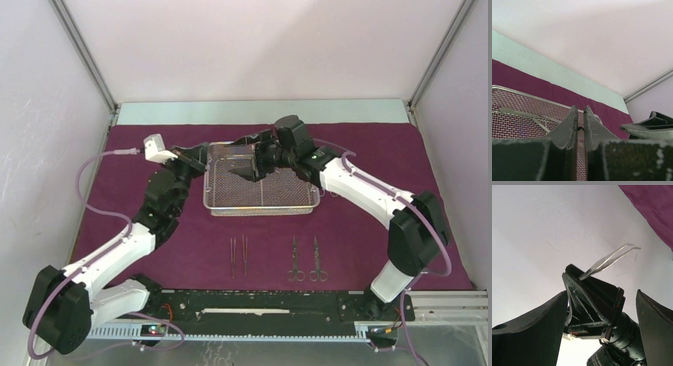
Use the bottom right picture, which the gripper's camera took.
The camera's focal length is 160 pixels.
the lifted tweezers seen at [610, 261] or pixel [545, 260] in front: the lifted tweezers seen at [610, 261]
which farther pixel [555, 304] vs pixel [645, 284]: pixel [645, 284]
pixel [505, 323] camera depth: 8 cm
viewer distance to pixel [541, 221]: 63 cm
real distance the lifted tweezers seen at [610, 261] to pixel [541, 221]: 54 cm
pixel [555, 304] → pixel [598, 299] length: 10 cm
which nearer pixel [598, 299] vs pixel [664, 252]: pixel [598, 299]
